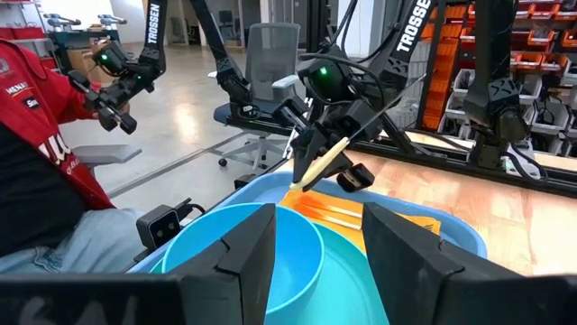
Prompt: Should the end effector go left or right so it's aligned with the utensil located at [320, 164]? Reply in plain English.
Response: The side of the gripper that the utensil located at [320, 164] is on is the right.

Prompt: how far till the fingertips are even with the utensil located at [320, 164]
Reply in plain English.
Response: To be level with the utensil located at [320, 164], the gripper must still advance 29.3 centimeters.

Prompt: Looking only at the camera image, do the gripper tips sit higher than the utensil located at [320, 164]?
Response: No.

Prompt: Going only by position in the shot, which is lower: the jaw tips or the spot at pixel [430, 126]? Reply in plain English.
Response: In the shot, the jaw tips appear lower than the spot at pixel [430, 126].

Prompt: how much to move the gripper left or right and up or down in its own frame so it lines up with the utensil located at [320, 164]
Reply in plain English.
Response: Aligning the claw with the utensil located at [320, 164] in the end effector's frame takes 3.3 centimeters to the right and 9.1 centimeters down.

